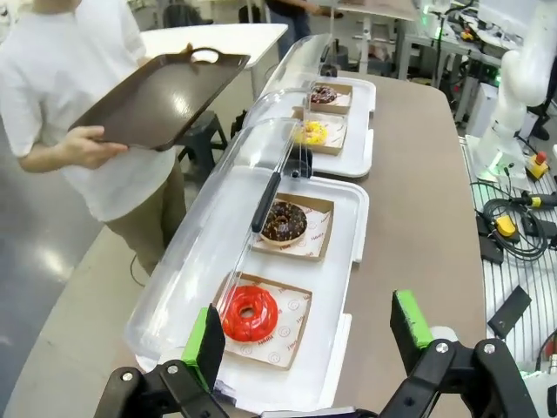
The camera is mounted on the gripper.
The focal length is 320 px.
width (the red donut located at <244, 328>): 7.6 centimetres
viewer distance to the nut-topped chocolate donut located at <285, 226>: 56.9 centimetres
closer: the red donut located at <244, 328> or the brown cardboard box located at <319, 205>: the red donut
